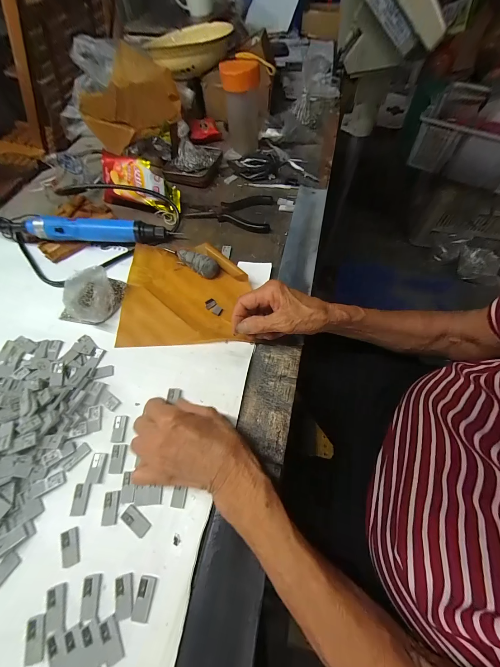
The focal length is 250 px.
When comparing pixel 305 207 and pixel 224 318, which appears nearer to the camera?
pixel 224 318

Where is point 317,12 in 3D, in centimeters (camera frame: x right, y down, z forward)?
(30.8, -145.9, 115.6)

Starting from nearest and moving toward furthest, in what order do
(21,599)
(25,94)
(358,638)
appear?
(358,638) < (21,599) < (25,94)

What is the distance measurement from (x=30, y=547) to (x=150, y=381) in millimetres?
181

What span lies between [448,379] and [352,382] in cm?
17.1

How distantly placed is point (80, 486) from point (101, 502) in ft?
0.099

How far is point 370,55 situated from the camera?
1.542 feet

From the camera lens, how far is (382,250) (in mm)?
1428

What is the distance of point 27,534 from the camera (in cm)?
24.0

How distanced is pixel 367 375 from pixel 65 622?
44.3cm

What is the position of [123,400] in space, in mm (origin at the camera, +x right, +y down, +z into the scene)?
(-151, 80, 303)

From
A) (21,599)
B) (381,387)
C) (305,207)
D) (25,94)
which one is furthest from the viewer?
(25,94)

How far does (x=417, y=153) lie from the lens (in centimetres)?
97.9

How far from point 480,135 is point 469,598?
1.373 meters

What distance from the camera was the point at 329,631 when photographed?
0.573ft

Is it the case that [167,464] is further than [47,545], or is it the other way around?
[47,545]

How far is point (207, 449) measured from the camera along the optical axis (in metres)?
0.206

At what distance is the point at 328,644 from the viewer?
173mm

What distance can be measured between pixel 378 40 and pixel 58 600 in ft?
2.846

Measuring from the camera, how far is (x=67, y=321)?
0.362 m

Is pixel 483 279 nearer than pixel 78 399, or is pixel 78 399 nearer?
pixel 78 399

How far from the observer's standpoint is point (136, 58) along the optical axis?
577 mm

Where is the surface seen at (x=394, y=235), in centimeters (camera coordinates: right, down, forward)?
(76.9, -52.1, 135.0)
